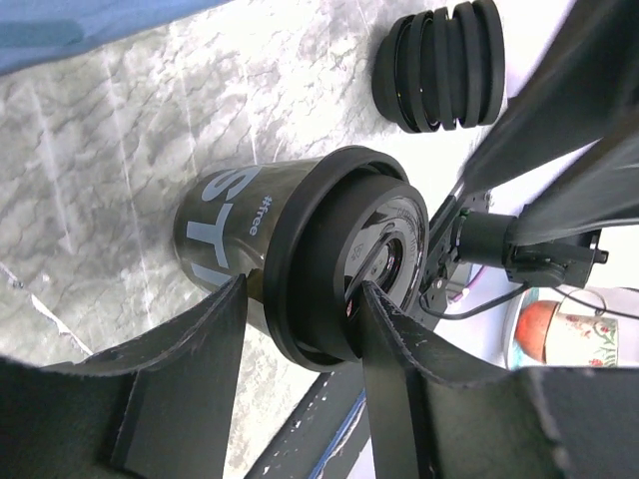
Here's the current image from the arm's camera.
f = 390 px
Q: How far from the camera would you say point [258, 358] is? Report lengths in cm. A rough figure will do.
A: ~26 cm
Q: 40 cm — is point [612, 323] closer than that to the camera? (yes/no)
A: No
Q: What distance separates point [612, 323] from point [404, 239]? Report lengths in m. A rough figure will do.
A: ~0.75 m
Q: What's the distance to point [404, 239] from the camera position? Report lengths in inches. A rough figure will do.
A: ~6 in
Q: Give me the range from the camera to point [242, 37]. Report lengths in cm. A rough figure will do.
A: ~21 cm
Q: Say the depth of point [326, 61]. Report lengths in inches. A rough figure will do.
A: ~10 in
